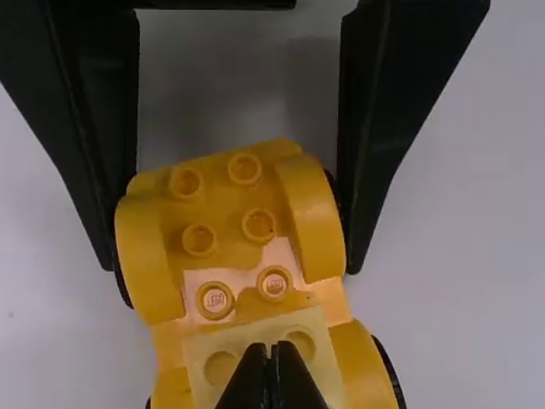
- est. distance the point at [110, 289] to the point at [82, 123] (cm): 5.7
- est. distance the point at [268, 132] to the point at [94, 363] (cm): 8.8
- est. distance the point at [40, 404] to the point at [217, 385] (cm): 6.5
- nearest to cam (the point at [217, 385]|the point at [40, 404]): point at [217, 385]
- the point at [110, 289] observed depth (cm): 14.2
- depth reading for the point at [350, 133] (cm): 11.8
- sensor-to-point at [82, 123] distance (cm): 10.6
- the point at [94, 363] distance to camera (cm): 13.7
